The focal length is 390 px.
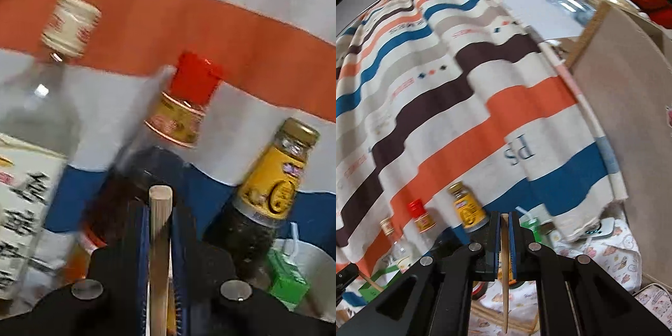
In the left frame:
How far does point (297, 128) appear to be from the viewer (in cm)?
30.7

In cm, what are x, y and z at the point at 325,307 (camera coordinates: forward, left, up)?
(38.0, -16.8, -15.5)

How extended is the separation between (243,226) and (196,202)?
4.6 centimetres

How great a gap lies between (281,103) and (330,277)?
21.6 cm

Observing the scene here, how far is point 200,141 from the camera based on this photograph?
33.4 centimetres

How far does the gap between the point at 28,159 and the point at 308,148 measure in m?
0.219

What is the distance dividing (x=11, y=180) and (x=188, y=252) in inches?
7.26

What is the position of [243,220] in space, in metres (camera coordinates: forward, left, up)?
(0.322, -0.063, -0.044)

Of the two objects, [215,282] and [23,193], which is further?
[23,193]

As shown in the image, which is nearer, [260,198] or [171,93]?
[171,93]

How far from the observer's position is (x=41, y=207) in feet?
0.859

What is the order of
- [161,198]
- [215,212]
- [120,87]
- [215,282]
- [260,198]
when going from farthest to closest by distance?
[215,212]
[260,198]
[120,87]
[161,198]
[215,282]

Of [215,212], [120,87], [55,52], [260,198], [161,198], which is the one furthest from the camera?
[215,212]

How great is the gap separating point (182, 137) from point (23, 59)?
144 millimetres

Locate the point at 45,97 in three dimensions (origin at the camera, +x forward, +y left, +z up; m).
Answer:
(0.240, 0.078, 0.044)

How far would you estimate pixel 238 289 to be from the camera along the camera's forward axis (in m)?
0.081

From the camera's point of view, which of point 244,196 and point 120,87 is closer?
point 120,87

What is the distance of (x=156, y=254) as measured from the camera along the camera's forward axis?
0.130 m

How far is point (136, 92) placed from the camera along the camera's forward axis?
0.276 metres

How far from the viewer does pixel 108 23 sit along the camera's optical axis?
0.847ft

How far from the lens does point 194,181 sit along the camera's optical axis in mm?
338

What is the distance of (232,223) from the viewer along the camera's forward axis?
12.93 inches

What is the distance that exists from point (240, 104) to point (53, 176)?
157mm
